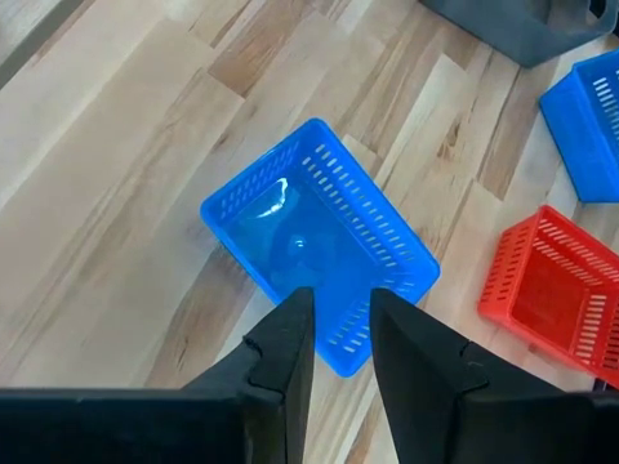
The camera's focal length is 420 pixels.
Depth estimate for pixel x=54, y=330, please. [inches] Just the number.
11.0

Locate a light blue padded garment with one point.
light blue padded garment not visible

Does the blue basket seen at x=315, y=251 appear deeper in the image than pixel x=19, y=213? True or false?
true

